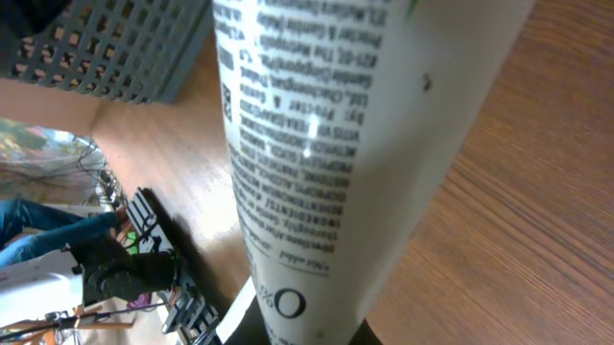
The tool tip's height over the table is 0.265 m.
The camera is 0.347 m above the table.
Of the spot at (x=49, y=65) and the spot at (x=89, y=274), the spot at (x=49, y=65) is higher.
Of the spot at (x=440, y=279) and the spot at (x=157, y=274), the spot at (x=157, y=274) is higher.
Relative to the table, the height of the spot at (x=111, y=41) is 0.148 m.
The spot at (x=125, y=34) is 0.133 m above the table.
